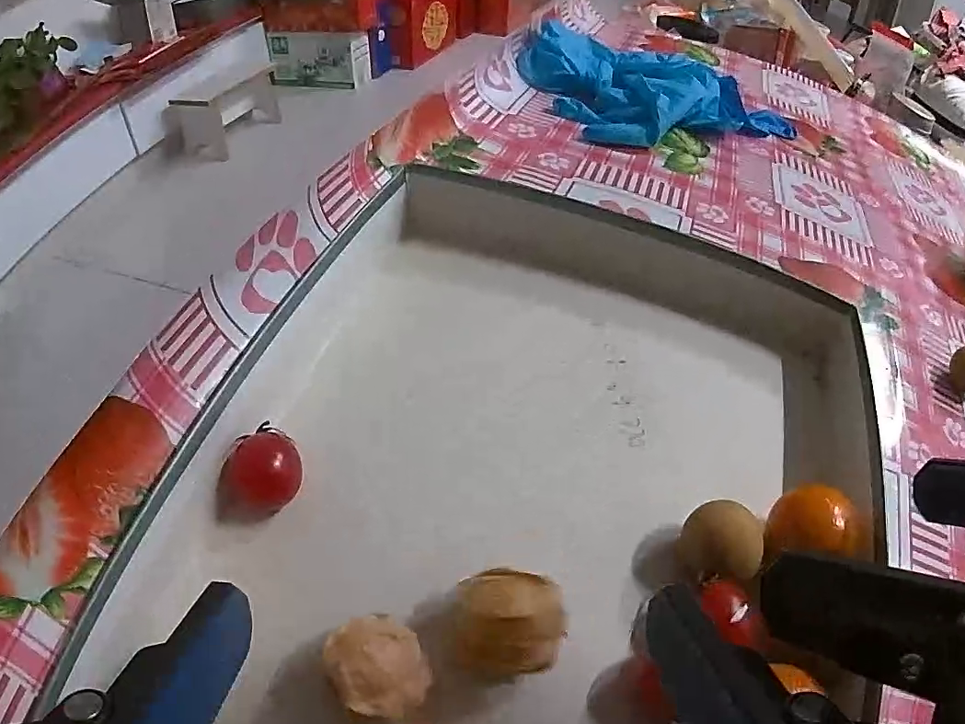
> relative to the white tray located at (516, 322), is the lone tomato located at (260, 471) left or right in the picture?
Options: right | left
left
> Is the lone tomato located at (260, 471) narrow enough for a parallel gripper with a 2in stroke?
Options: Yes | No
Yes
> The direction from the white tray located at (516, 322) to the lone tomato located at (260, 471) in the image: down or up?
Options: up | down
down
